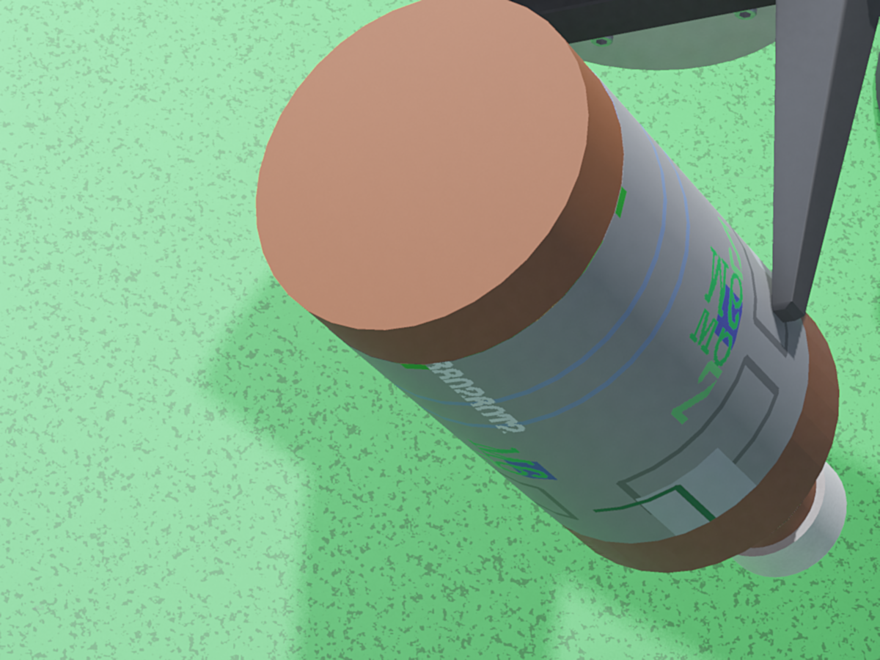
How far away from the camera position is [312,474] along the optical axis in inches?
34.41

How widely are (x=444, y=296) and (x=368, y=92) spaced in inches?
1.93

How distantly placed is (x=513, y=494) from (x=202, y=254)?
0.116 meters

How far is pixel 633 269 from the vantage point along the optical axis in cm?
56.4

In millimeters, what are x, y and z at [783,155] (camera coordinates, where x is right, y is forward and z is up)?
(69, 625, 35)

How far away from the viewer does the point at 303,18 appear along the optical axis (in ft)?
3.145

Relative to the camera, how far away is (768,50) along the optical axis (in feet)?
3.209

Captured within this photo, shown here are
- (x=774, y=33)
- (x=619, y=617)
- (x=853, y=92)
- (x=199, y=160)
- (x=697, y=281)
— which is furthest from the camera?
(x=199, y=160)

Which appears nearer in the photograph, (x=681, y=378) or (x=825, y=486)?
(x=681, y=378)

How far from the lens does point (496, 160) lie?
0.553 m

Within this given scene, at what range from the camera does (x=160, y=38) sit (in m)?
0.947

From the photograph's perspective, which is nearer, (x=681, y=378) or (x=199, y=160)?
(x=681, y=378)

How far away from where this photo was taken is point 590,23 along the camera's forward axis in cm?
67.1

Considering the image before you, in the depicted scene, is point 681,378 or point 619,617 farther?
point 619,617

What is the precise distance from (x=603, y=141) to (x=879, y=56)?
439 mm

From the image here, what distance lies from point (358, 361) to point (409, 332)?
1.140ft

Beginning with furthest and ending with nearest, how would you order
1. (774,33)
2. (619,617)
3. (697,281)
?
(619,617) → (774,33) → (697,281)

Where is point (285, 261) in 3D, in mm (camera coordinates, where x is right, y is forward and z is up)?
(-28, 566, 12)

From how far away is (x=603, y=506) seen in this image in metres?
0.614

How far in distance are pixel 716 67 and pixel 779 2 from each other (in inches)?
13.16

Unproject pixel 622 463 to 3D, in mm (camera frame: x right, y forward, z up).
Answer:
(35, 599, -26)

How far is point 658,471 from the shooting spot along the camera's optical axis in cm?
60.4

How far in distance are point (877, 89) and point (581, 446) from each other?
0.406m
